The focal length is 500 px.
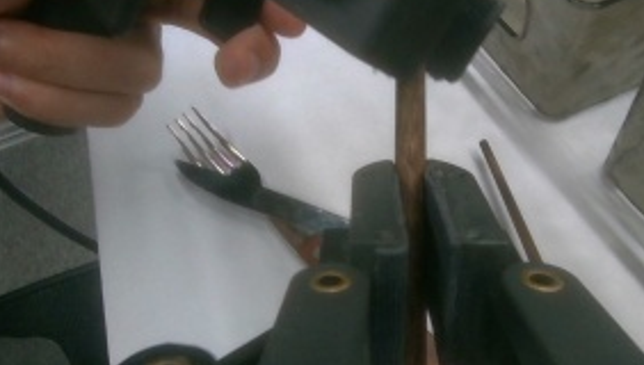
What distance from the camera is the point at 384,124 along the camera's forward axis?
275mm

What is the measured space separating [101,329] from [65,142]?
40.53 inches

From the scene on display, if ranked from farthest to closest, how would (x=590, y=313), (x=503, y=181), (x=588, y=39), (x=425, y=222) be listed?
(x=503, y=181)
(x=588, y=39)
(x=425, y=222)
(x=590, y=313)

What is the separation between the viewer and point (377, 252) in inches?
2.79

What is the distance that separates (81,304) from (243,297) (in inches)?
7.82

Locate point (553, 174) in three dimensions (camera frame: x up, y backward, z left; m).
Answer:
(0.004, -0.239, -0.116)

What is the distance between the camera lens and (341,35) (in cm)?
9.1

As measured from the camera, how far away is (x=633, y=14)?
0.21 m

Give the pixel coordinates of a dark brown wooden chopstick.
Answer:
(409,122)

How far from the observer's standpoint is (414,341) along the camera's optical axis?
8.7 centimetres

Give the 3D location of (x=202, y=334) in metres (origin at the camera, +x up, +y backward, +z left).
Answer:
(-0.066, -0.224, 0.052)

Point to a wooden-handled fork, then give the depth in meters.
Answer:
(224, 167), 0.270 meters

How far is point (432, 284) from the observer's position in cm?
8.2

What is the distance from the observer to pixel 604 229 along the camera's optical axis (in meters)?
0.22

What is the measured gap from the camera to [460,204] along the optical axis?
0.260ft

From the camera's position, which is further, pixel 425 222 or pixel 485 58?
pixel 485 58

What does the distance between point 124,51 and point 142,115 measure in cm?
15.9

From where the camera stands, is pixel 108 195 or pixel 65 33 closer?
pixel 65 33

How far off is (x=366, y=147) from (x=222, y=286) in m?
0.10
